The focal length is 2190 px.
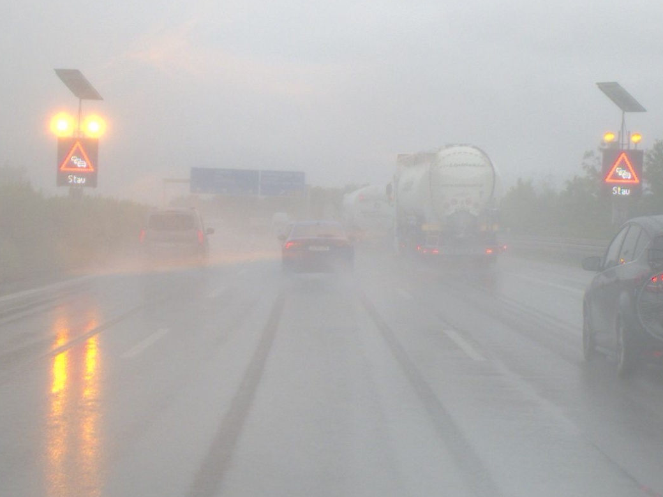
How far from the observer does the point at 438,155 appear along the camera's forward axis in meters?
64.1

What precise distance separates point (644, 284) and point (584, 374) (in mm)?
939

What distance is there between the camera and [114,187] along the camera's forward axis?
253 ft

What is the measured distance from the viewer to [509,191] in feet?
211

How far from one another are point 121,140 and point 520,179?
18.3 meters

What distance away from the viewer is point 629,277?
19.0 metres

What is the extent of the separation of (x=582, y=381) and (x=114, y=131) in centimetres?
5910

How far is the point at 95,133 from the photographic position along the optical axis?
76.8m

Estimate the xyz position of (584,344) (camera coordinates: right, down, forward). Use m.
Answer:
(2.19, 0.82, 18.83)

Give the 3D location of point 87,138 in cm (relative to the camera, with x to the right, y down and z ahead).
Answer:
(-857, -384, 7676)

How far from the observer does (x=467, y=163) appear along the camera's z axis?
6411 cm

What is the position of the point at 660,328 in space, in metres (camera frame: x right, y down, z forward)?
(2.88, 0.70, 19.11)

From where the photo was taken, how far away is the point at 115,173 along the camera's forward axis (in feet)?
252

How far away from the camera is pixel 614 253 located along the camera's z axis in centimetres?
1885

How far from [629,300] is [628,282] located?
0.19 m

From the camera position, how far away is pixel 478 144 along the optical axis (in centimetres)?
6451
